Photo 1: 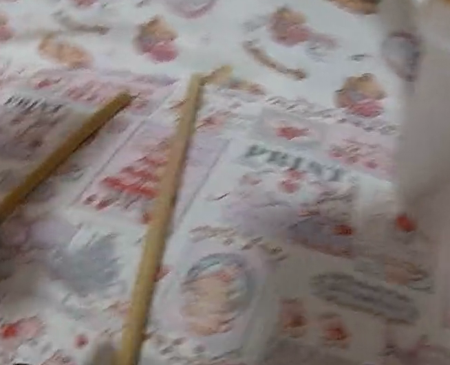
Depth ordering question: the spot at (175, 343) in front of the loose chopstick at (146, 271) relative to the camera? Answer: yes
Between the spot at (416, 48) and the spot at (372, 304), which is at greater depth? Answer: the spot at (416, 48)
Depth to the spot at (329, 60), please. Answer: about 233 mm
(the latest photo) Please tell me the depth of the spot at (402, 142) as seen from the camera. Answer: about 202 mm
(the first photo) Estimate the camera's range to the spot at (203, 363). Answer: about 136 mm
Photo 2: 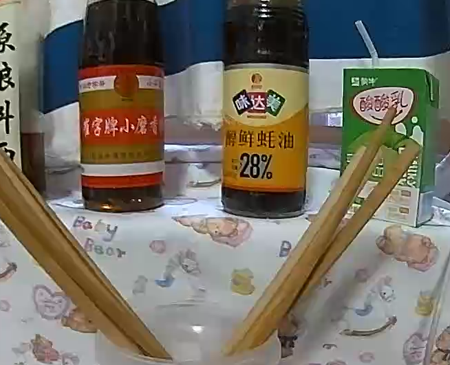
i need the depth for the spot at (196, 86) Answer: about 306 mm
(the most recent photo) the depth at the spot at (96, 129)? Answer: about 275 mm
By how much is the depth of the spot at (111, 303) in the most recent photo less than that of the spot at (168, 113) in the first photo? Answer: 53 mm
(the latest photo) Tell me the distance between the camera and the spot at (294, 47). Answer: about 261 mm
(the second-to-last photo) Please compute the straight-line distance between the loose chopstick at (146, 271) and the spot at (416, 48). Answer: about 182 mm
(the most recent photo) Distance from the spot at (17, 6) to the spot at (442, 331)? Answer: about 389 mm
